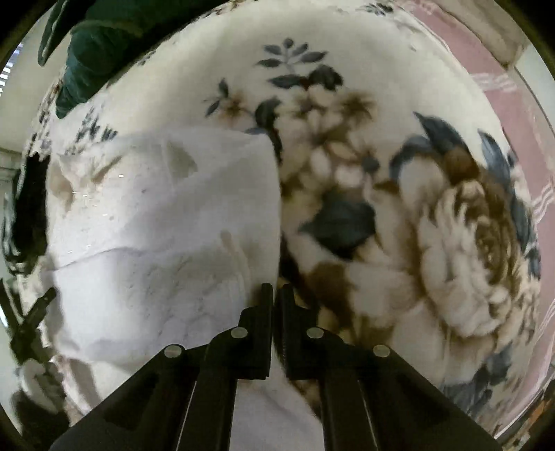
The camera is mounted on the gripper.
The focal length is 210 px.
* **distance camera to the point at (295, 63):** 14.6 cm
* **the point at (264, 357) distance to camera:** 6.7 cm
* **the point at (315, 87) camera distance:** 14.2 cm
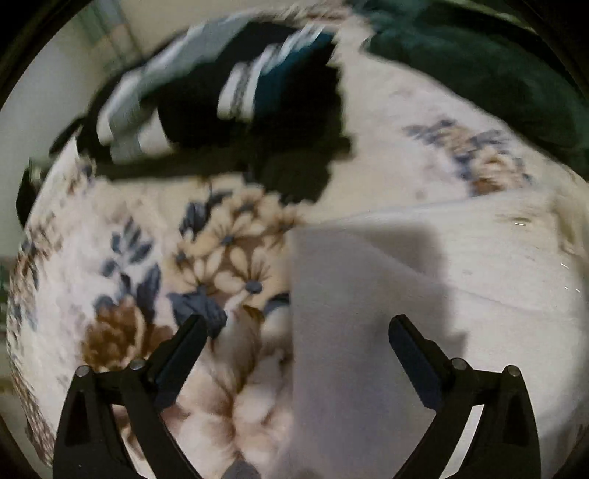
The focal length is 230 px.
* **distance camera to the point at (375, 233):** 14.1 cm
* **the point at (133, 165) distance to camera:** 15.9 cm
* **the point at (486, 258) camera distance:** 11.5 cm
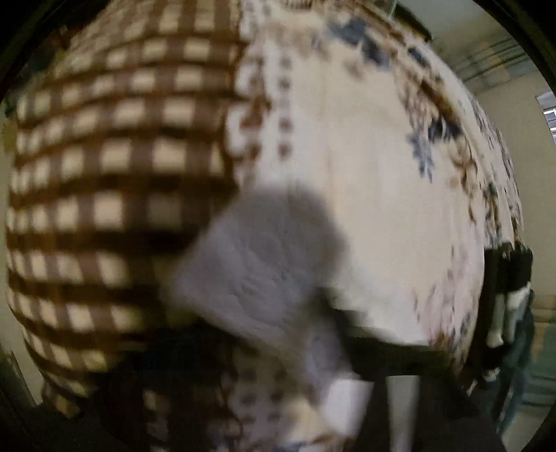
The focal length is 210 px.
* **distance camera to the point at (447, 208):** 15.3 cm
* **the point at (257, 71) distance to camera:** 9.1 cm
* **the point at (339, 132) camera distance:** 10.7 cm
